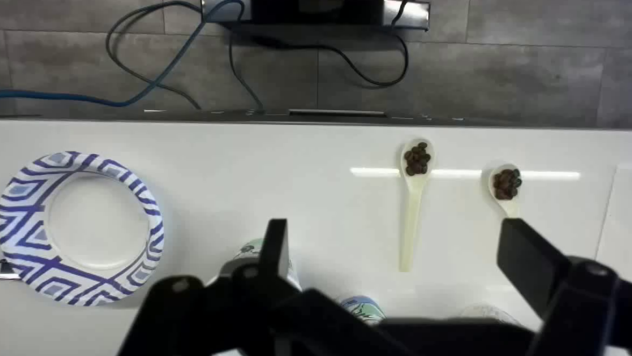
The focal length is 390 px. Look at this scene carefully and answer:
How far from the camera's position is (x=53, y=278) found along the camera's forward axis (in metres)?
0.392

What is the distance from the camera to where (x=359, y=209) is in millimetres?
418

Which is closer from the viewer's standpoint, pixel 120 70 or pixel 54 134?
pixel 54 134

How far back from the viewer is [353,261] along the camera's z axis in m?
0.428

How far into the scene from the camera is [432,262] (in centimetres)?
43.0

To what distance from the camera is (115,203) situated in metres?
0.403

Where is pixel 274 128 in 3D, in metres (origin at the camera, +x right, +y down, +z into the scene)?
(-0.041, -0.050, 0.398)

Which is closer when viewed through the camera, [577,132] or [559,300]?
[559,300]

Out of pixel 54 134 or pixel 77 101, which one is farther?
pixel 77 101

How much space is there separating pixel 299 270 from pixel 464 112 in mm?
1014

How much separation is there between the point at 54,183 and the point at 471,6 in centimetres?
120.4

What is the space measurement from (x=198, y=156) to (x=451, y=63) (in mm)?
1044

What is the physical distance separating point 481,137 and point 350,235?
0.169 meters

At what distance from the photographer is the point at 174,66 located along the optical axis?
3.984 ft

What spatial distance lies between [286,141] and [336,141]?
1.98 inches

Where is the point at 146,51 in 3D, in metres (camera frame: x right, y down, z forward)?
(-0.513, -0.382, 1.207)

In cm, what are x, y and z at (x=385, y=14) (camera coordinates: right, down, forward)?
(18.8, -44.4, 107.5)

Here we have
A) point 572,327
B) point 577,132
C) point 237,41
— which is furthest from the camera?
point 237,41

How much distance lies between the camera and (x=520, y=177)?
1.331ft

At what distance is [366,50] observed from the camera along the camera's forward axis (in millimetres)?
1217

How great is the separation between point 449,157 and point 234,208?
23.0 centimetres

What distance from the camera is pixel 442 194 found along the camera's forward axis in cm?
41.6

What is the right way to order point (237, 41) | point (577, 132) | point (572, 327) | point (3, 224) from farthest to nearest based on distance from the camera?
point (237, 41) → point (577, 132) → point (3, 224) → point (572, 327)
